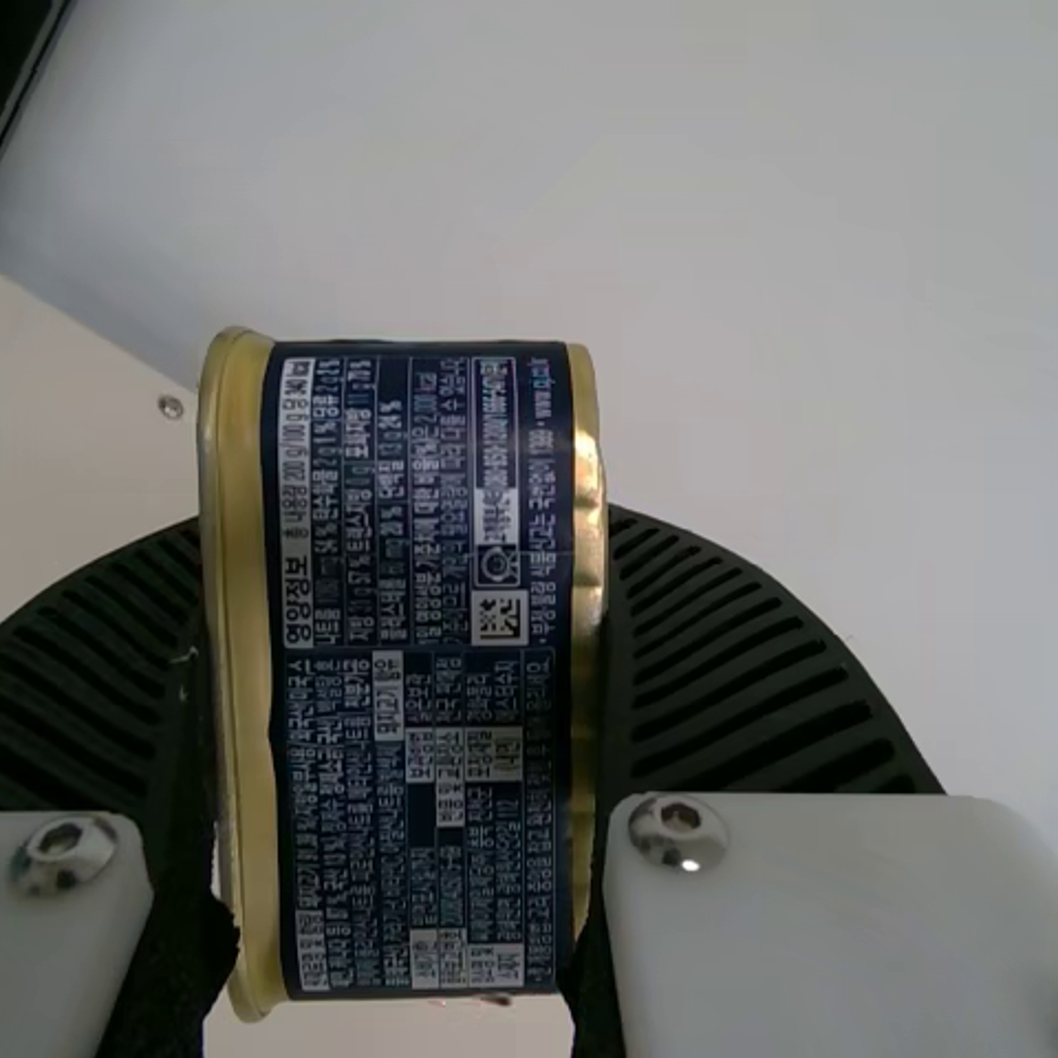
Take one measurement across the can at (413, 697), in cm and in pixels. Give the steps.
Physical span ~ 8.3 cm
Edges: (395, 342), (429, 994)
Apparent span = sqrt((429 - 395)**2 + (994 - 342)**2) = 653 px
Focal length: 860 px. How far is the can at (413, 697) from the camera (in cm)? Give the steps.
Depth = focal length * physical span / apparent span = 860 * 8.3 / 653 = 10.9 cm
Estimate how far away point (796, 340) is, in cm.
46.0
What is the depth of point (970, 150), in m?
0.39
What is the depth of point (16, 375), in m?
0.39
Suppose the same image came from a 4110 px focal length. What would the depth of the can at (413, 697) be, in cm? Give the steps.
Depth = focal length * physical span / apparent span = 4110 * 8.3 / 653 = 52.2 cm
